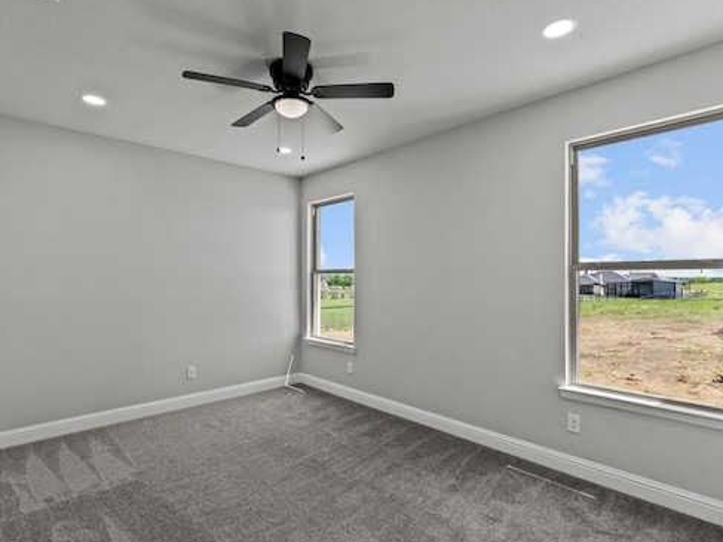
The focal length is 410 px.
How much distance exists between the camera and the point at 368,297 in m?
4.32

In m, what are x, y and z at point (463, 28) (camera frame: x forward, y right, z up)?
(2.17, 0.52, 1.26)

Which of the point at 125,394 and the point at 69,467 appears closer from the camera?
the point at 69,467

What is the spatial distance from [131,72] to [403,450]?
3.24 m

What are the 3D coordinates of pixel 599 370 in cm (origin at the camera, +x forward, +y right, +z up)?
(286, 159, -67)

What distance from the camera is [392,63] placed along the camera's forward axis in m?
2.47

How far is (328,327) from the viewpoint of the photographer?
499 cm

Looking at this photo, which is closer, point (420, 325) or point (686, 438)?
point (686, 438)

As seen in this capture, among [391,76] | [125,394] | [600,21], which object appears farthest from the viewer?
[125,394]

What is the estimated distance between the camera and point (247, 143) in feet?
12.5

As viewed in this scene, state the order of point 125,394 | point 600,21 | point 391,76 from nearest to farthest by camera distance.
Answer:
point 600,21
point 391,76
point 125,394

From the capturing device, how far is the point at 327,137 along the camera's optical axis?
3691 mm

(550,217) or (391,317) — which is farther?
(391,317)

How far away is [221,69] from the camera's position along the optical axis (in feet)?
8.09

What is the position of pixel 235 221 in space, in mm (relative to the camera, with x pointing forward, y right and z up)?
(4478, -1431, 550)

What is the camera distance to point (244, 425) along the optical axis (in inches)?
141

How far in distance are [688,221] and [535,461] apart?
1.84 meters

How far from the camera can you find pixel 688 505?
2413 mm

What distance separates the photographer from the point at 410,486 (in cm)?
262

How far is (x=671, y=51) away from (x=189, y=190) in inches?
155

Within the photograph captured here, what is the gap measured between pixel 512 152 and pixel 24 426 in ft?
14.5

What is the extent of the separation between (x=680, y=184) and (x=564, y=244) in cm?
69

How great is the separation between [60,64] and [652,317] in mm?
3962
